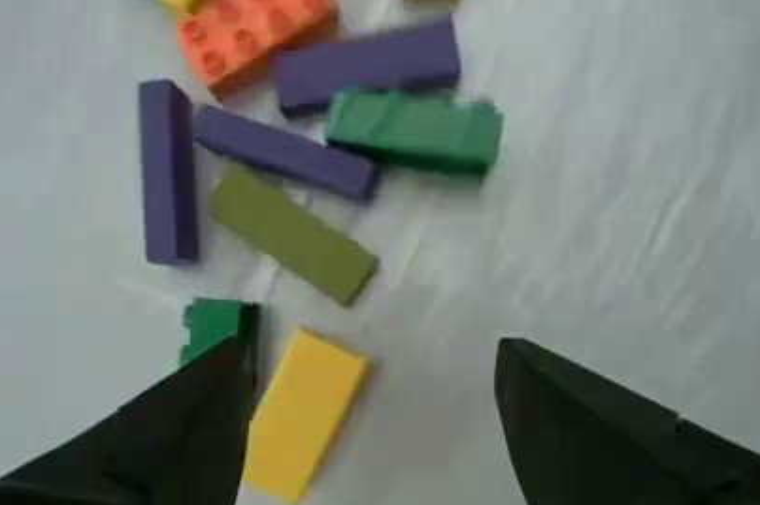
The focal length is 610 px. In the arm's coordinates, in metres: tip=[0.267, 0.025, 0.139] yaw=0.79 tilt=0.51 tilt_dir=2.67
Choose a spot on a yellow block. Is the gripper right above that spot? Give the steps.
Yellow block: at (302, 415)
Where the gripper would land: (390, 362)
Offset right in the picture ≈ -0.031 m
Offset up in the picture ≈ -0.020 m
Picture right, in the arm's axes = (cos(yaw), sin(yaw)) = (cos(0.79), sin(0.79)) = (0.704, 0.710)
Picture up, in the arm's axes = (-sin(yaw), cos(yaw)) = (-0.710, 0.704)
Move = offset right · picture right + offset up · picture up = -0.031 · (0.704, 0.710) + (-0.020) · (-0.710, 0.704) = (-0.008, -0.036) m
Goal = tip + move = (0.267, 0.025) + (-0.008, -0.036) = (0.259, -0.011) m
Length of the move = √((-0.008)² + (-0.036)²) = 0.037 m
Lined up (within 0.02 m)? 0.037 ≥ 0.02, so no
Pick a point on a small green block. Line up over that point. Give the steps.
Small green block: at (214, 323)
Where the gripper would land: (390, 362)
Offset right in the picture ≈ -0.066 m
Offset up in the picture ≈ 0.015 m
Picture right, in the arm's axes = (cos(yaw), sin(yaw)) = (cos(0.79), sin(0.79)) = (0.704, 0.710)
Picture up, in the arm's axes = (-sin(yaw), cos(yaw)) = (-0.710, 0.704)
Move = offset right · picture right + offset up · picture up = -0.066 · (0.704, 0.710) + 0.015 · (-0.710, 0.704) = (-0.057, -0.036) m
Goal = tip + move = (0.267, 0.025) + (-0.057, -0.036) = (0.210, -0.011) m
Length of the move = √((-0.057)² + (-0.036)²) = 0.067 m
Lined up to begin with (within 0.02 m)? 0.067 ≥ 0.02, so no
